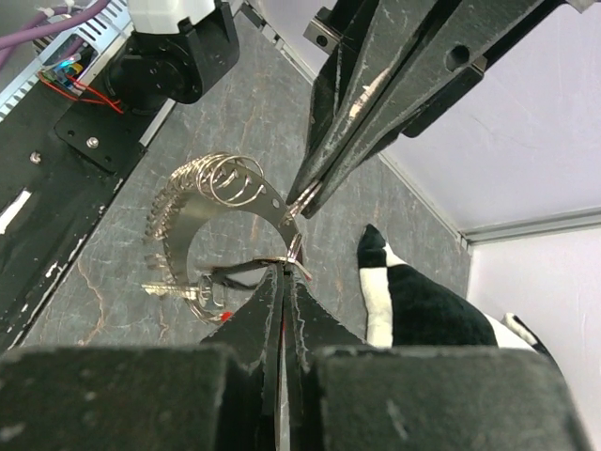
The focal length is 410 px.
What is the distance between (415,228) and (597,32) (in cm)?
39.5

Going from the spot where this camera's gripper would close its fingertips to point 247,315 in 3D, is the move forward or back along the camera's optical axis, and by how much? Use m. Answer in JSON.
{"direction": "back", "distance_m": 0.053}

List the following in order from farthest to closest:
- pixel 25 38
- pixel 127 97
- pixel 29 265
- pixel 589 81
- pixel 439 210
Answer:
pixel 439 210
pixel 589 81
pixel 127 97
pixel 29 265
pixel 25 38

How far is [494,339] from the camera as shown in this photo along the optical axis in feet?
1.86

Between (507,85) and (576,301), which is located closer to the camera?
(507,85)

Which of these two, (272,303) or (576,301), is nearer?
(272,303)

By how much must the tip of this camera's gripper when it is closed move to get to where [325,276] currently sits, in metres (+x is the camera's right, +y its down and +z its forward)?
(0.042, 0.058, 0.447)

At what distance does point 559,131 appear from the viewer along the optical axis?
682 millimetres

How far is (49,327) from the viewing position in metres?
0.35

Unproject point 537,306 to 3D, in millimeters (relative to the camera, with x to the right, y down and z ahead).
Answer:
(462, 159, 801)

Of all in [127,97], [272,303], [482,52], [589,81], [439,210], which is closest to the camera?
[272,303]

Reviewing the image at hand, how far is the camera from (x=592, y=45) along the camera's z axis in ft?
1.84

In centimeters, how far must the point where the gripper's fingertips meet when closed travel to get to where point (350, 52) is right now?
10.5

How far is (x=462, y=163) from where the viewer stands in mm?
805

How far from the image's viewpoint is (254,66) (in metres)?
0.58

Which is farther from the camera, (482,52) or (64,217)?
(64,217)

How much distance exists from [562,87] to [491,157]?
0.571ft

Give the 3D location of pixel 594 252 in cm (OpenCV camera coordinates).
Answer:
(55.6, 5.1, 77.8)

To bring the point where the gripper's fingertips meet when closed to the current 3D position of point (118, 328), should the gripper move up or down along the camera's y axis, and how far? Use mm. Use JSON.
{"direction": "down", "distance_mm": 83}

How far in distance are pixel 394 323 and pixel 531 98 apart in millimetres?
416

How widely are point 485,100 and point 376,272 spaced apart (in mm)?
339

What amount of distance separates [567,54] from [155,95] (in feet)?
1.85

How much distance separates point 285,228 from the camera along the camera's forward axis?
171 millimetres

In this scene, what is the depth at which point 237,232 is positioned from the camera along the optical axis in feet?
1.64

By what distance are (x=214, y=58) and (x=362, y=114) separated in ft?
0.82

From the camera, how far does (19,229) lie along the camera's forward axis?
13.59 inches

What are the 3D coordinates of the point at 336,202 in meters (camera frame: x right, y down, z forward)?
(0.056, -0.036, 0.643)
